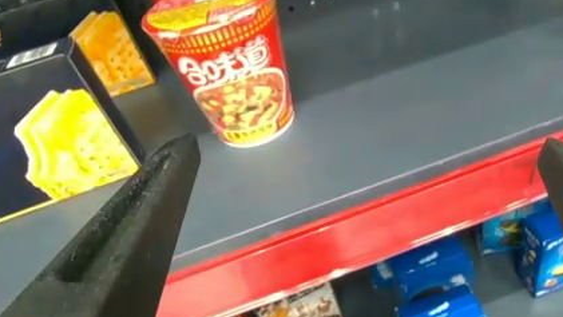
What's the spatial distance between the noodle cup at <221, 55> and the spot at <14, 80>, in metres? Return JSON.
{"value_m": 0.131}
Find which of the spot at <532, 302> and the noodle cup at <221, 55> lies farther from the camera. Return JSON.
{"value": "spot at <532, 302>"}
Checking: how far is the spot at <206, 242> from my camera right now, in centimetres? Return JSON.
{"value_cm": 28.1}
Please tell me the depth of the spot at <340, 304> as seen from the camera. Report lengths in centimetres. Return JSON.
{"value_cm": 67.4}
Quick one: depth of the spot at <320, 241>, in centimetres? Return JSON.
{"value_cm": 27.6}
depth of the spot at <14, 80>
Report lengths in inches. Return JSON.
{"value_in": 11.8}
